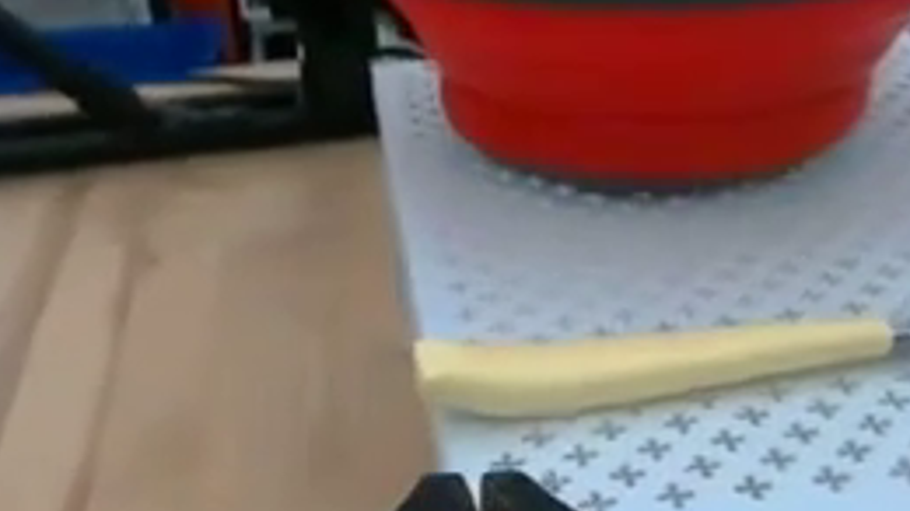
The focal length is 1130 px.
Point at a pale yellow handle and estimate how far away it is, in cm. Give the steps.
Location: (512, 383)
Opposite edges: (422, 381), (876, 358)
Apparent span = sqrt((876 - 422)^2 + (381 - 358)^2) = 455 px
Real span ≈ 10.6 cm
Depth = focal length * real span / apparent span = 1130 * 10.6 / 455 = 26.3 cm
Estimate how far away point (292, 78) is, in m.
0.874
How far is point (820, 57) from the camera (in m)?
0.302
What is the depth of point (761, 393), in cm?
25.1
